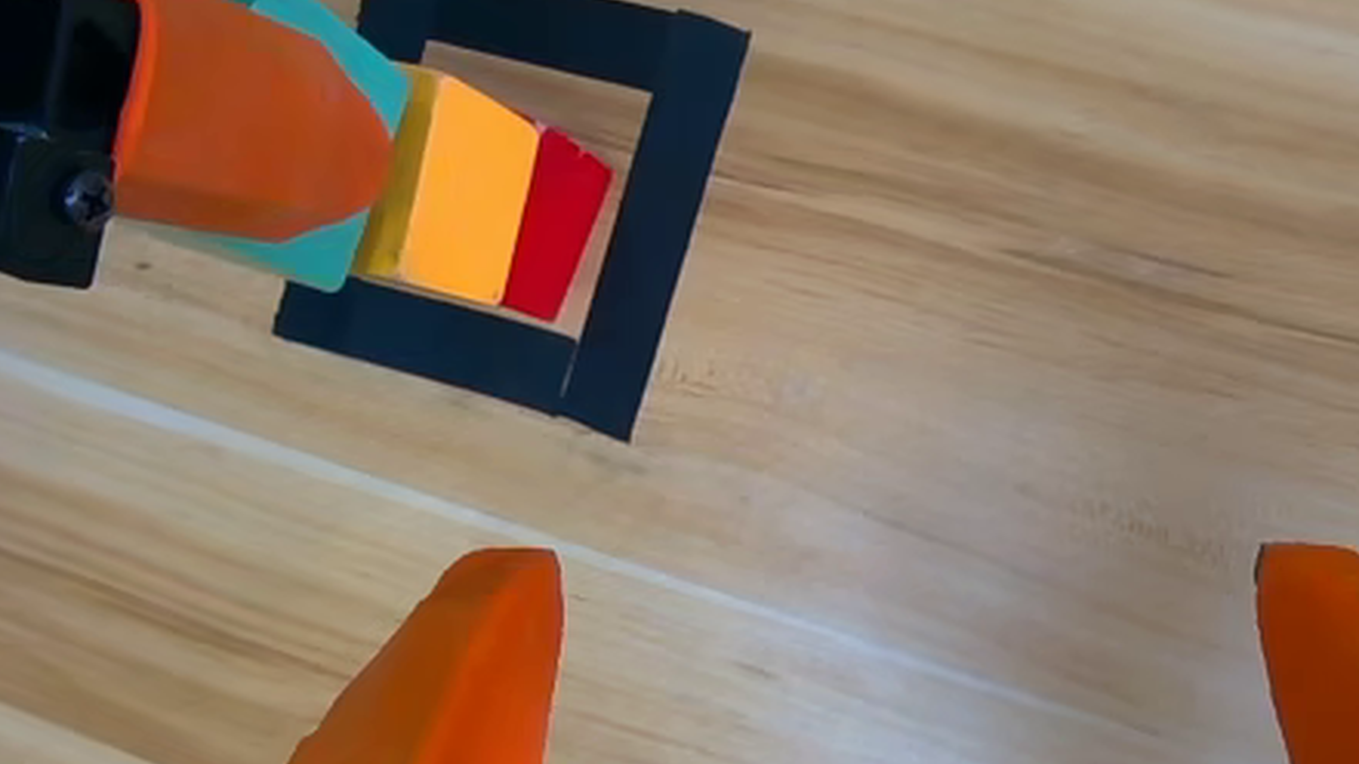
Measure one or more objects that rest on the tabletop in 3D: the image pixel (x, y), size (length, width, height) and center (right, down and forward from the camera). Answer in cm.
red block: [568, 189]; [3.9, 0.5, 3.6]; [-2.6, -3.3, 28.9] cm

